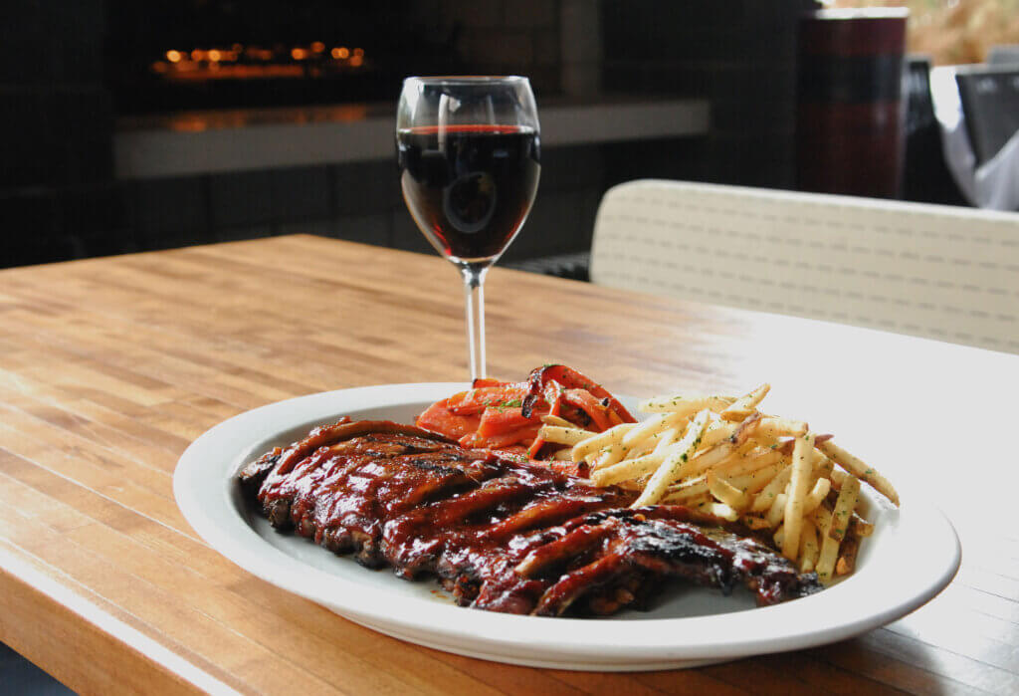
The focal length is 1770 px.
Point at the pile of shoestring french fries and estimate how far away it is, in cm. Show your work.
Pixel: (737, 473)
Endpoints: (545, 418), (897, 504)
Size in pixels = √((897 − 545)² + (504 − 418)²) = 362 px
True size ≈ 15.9 cm
Depth = focal length × true size / size in pixels = 1770 × 15.9 / 362 = 77.7 cm
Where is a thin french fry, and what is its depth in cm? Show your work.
Pixel: (798, 494)
Endpoints: (789, 559), (808, 432)
Size in pixels = √((808 − 789)² + (559 − 432)²) = 128 px
True size ≈ 5.4 cm
Depth = focal length × true size / size in pixels = 1770 × 5.4 / 128 = 74.7 cm
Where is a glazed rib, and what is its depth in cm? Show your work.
Pixel: (500, 526)
Endpoints: (243, 473), (817, 587)
Size in pixels = √((817 − 243)² + (587 − 473)²) = 585 px
True size ≈ 25.0 cm
Depth = focal length × true size / size in pixels = 1770 × 25.0 / 585 = 75.6 cm
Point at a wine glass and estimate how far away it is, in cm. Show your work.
Pixel: (470, 174)
Endpoints: (466, 77), (478, 376)
Size in pixels = √((478 − 466)² + (376 − 77)²) = 299 px
True size ≈ 16.2 cm
Depth = focal length × true size / size in pixels = 1770 × 16.2 / 299 = 95.9 cm
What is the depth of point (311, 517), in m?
0.79
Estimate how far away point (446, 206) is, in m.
0.96
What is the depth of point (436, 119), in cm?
93.6
